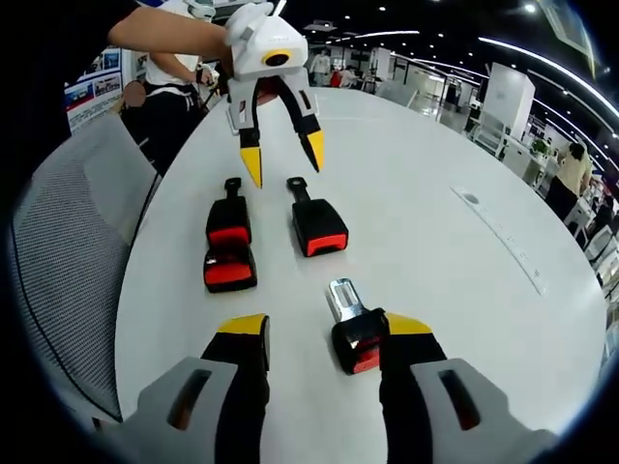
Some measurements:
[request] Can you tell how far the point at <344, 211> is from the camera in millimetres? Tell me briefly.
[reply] About 288 mm.
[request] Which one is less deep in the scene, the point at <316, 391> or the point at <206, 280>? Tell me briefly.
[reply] The point at <316, 391>.
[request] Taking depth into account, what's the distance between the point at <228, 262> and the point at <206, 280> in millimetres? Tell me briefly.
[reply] approx 29 mm
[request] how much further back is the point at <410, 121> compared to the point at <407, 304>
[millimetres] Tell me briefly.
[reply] It's 543 mm farther away.
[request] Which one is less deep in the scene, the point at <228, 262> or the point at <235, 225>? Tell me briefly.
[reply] The closer one is the point at <228, 262>.
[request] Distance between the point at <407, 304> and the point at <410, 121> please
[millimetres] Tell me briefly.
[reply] About 832 mm, straight-line.
